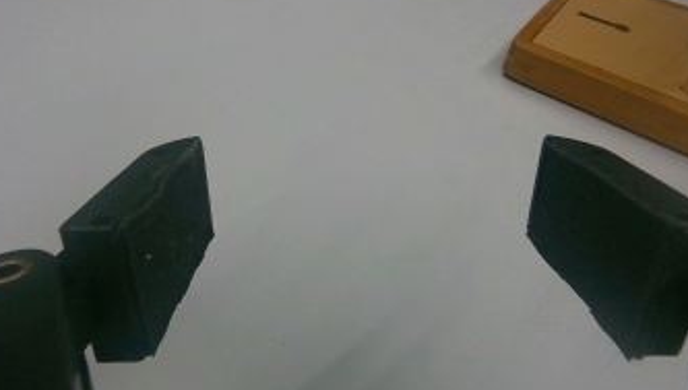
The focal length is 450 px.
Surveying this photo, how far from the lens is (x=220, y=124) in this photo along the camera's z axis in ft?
0.738

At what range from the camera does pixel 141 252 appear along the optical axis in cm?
7.3

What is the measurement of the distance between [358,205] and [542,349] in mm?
89

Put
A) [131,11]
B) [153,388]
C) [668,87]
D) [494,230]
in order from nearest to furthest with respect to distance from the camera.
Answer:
[153,388]
[494,230]
[668,87]
[131,11]

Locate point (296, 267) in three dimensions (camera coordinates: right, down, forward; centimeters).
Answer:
(-1.8, 2.8, 17.5)

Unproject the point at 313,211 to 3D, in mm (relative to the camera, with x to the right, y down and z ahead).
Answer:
(-13, 7, 192)

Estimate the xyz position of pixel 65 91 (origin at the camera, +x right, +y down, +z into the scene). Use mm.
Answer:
(-150, -55, 237)

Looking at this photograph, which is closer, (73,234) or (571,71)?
(73,234)

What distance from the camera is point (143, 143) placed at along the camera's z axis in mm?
214

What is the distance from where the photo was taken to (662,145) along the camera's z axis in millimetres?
229

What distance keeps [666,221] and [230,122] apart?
0.637 feet

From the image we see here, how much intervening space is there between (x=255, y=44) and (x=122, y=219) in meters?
0.226

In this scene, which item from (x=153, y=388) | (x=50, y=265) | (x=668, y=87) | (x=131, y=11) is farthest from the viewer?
(x=131, y=11)

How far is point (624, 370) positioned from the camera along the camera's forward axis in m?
0.154

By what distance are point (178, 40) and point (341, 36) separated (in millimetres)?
101

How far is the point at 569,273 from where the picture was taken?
9.4 cm

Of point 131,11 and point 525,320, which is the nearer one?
point 525,320

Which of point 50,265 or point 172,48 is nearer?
point 50,265

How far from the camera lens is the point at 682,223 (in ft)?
0.233

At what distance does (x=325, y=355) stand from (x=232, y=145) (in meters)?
0.111

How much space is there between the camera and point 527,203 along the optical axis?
200mm

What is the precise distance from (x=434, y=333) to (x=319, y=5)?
238 millimetres

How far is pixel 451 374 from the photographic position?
0.151 m
